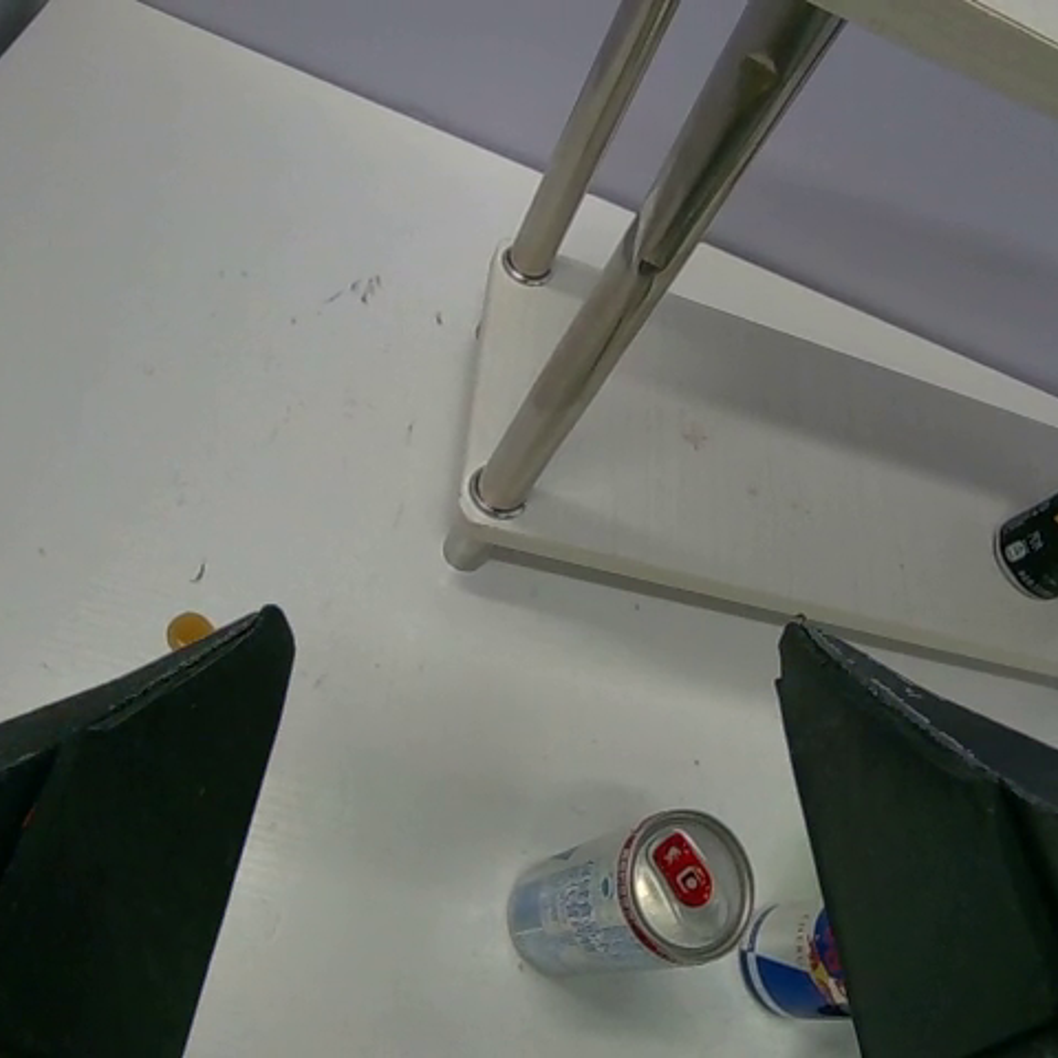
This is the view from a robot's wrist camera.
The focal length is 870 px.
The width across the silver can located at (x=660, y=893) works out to 5.0cm.
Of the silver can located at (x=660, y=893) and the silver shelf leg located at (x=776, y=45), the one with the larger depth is the silver can.
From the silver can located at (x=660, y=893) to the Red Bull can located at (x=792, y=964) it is 14.0cm.
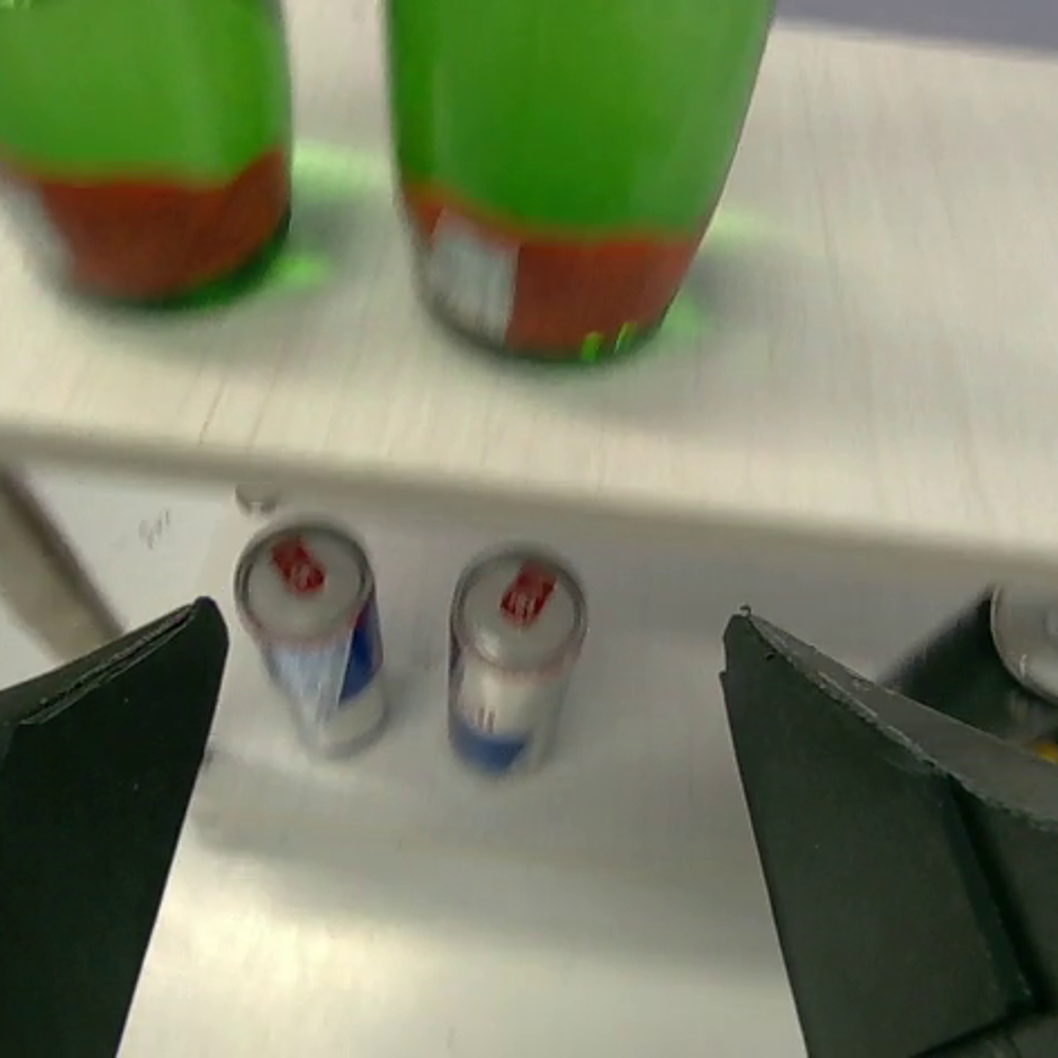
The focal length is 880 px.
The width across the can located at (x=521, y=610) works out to 4.8cm.
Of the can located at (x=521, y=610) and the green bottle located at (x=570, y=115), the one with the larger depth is the can.
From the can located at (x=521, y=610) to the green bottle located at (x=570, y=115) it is 21.3cm.
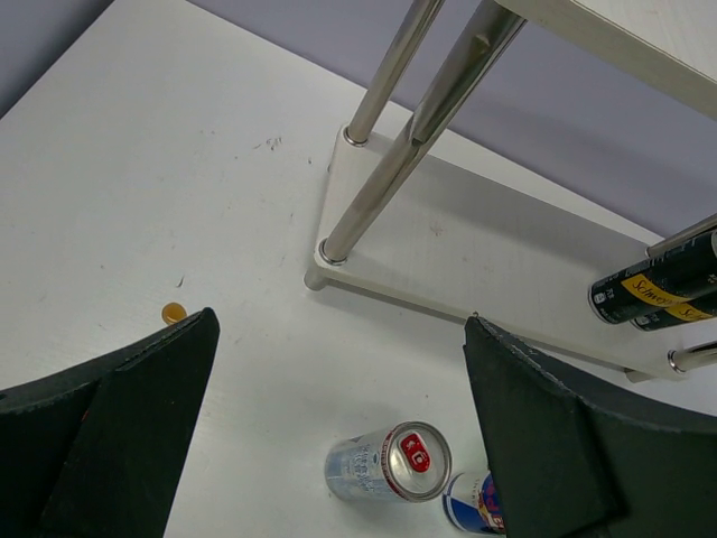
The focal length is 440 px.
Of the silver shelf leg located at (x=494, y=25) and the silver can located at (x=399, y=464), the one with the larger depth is the silver can.
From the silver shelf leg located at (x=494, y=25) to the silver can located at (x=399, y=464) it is 26.6cm.
